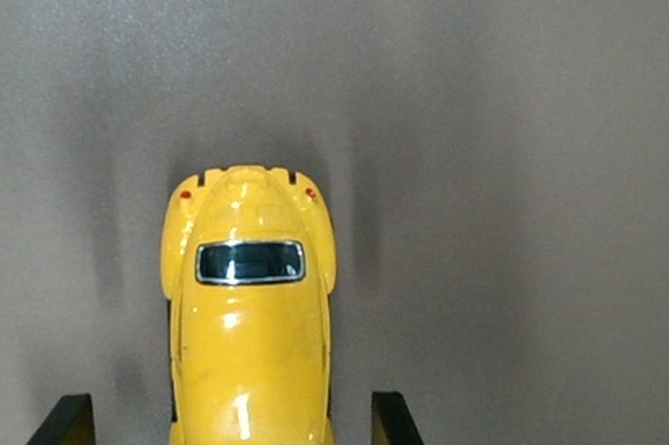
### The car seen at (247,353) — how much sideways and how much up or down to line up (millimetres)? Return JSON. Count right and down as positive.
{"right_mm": 4, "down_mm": -18}

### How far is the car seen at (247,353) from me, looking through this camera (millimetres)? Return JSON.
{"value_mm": 158}

